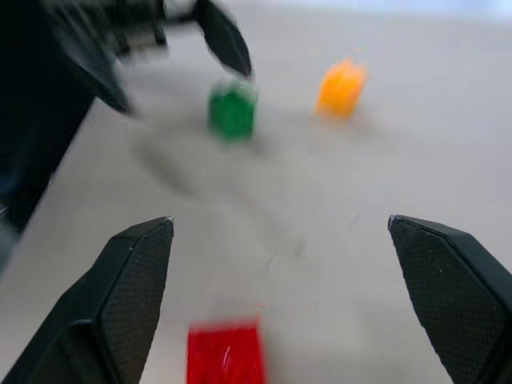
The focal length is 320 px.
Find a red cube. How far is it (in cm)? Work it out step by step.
Pixel: (225, 356)
Opposite edges: (187, 351), (262, 351)
Size in the image = 262 − 187 = 75 px
Physical size ≈ 2.9 cm
Depth = focal length × physical size ÷ size in the image = 320 × 2.9 ÷ 75 = 12.4 cm
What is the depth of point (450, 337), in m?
0.072
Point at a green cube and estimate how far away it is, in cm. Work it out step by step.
Pixel: (231, 112)
Opposite edges: (208, 106), (254, 111)
Size in the image = √((254 − 208)² + (111 − 106)²) = 46 px
Physical size ≈ 3.8 cm
Depth = focal length × physical size ÷ size in the image = 320 × 3.8 ÷ 46 = 26.4 cm
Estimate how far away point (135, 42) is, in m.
0.206
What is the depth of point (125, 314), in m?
0.066
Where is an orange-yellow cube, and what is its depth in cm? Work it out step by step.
Pixel: (342, 87)
Opposite edges: (322, 82), (359, 96)
Size in the image = √((359 − 322)² + (96 − 82)²) = 40 px
Physical size ≈ 3.9 cm
Depth = focal length × physical size ÷ size in the image = 320 × 3.9 ÷ 40 = 31.2 cm
